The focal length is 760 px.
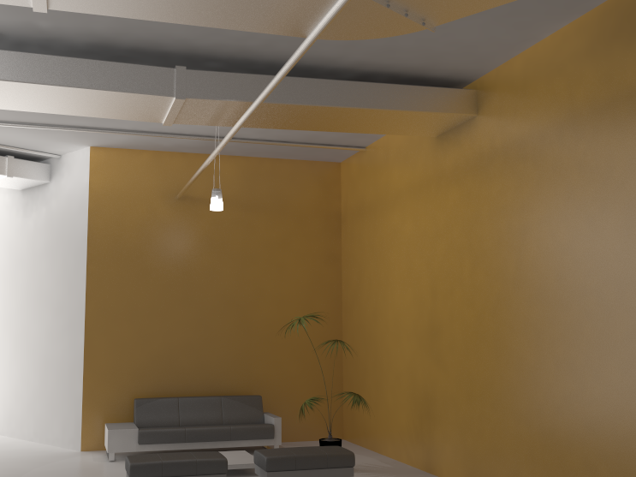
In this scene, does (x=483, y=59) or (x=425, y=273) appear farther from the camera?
(x=425, y=273)

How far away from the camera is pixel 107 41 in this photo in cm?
725

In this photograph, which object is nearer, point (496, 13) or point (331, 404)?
point (496, 13)

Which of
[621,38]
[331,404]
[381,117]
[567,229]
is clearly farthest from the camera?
[331,404]

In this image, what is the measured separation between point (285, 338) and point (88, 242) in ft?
11.1

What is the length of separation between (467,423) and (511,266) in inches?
75.8

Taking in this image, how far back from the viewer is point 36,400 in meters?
11.8

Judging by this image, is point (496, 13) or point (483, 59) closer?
point (496, 13)

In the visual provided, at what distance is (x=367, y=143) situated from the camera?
11380 mm

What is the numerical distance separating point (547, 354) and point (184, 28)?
14.8 feet

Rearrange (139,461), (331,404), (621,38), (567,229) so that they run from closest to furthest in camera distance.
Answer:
(621,38)
(567,229)
(139,461)
(331,404)

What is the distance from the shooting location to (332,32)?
20.0 ft

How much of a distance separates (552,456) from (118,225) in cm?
710

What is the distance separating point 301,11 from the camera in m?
5.69

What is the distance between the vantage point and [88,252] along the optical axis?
11199 millimetres

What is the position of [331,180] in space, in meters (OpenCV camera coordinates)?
(0.22, -0.96, 12.56)

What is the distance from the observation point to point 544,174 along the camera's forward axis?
23.9ft

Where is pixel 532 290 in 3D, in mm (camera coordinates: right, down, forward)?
(2068, 503, 7395)

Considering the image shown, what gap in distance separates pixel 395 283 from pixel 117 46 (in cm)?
495

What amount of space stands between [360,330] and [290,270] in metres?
1.52

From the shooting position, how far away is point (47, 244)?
12.0 meters

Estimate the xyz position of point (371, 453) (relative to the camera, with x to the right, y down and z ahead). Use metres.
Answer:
(0.76, 3.04, 10.77)

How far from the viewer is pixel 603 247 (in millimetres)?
6457
